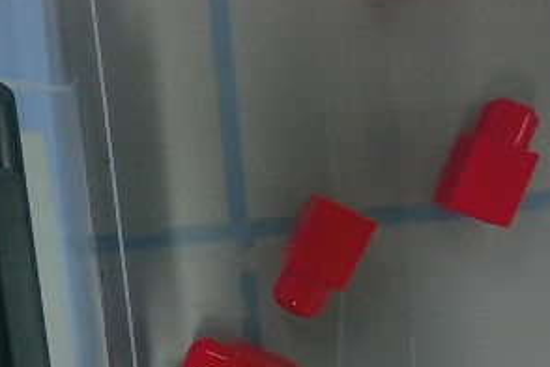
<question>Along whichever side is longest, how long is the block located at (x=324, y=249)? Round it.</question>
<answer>6 cm</answer>
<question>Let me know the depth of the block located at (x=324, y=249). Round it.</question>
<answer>41 cm</answer>
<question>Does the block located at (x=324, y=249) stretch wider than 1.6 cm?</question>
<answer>Yep</answer>
